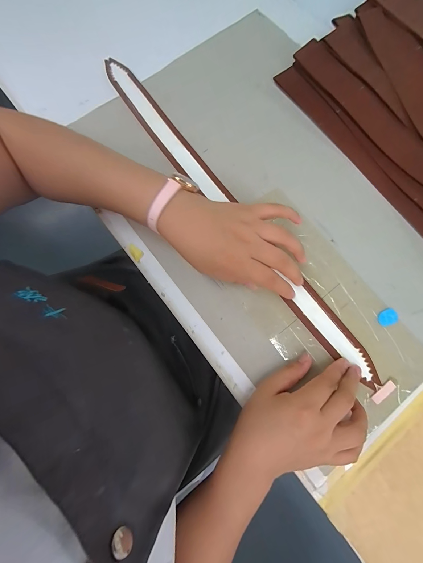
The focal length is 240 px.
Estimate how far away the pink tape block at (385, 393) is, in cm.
26.7
